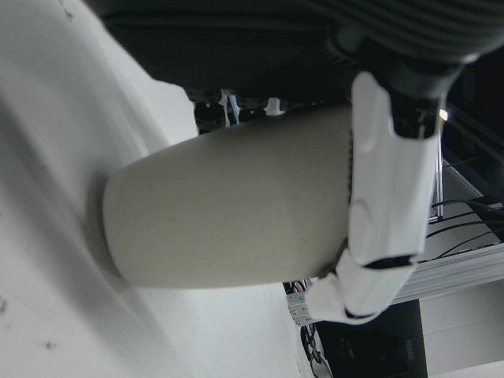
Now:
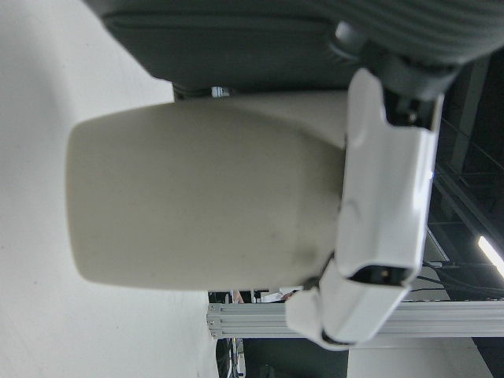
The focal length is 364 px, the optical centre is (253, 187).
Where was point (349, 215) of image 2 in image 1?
moved
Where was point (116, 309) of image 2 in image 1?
[240, 320]
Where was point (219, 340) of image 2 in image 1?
[302, 327]
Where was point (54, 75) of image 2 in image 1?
[155, 125]
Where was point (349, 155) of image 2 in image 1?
moved
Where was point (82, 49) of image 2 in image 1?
[162, 93]
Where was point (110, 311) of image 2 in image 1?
[237, 324]
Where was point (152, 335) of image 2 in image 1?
[264, 336]
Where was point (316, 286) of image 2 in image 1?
on the gripper
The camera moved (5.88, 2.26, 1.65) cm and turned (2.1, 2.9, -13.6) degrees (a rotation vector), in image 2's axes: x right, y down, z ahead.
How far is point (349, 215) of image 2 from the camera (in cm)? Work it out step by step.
Same point in image 1: it moved, so can't triangulate
Depth ≈ 8.1 cm
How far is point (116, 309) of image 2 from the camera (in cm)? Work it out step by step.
Same point in image 1: (240, 320)
Lens distortion: small
Corrected for the turn = (240, 320) rotated by (-2.1, -2.9, 13.6) degrees = (188, 327)
Disparity in x = 188 - 116 = 72 px
Pixels from centre = 188 - 253 = -65 px
Depth = (focal length · move right - pixels from centre · move ahead) / disparity = (364 · 5.88 - (-65) · 1.65) / 72 = (2140.32 - (-107.25)) / 72 = 2247.57 / 72 = 31.2 cm
